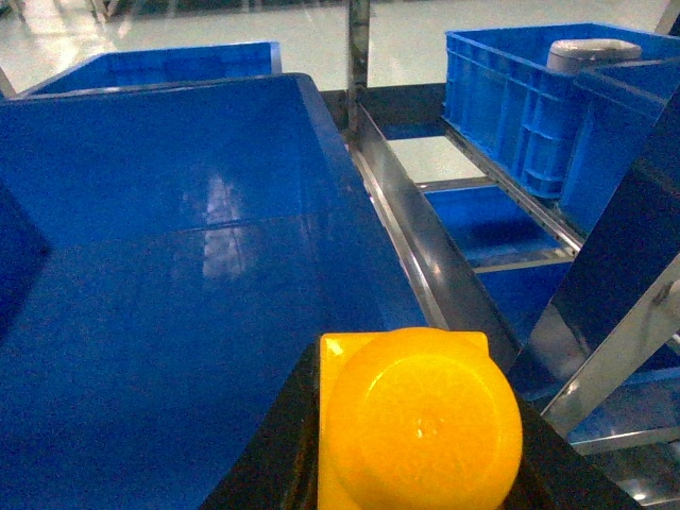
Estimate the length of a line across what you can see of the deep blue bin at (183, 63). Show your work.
Real span ~ 34.3 cm
Edges: (56, 75), (279, 55)
Apparent span = sqrt((279 - 56)**2 + (75 - 55)**2) = 224 px
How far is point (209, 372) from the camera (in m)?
0.360
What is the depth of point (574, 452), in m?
0.067
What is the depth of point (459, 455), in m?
0.061
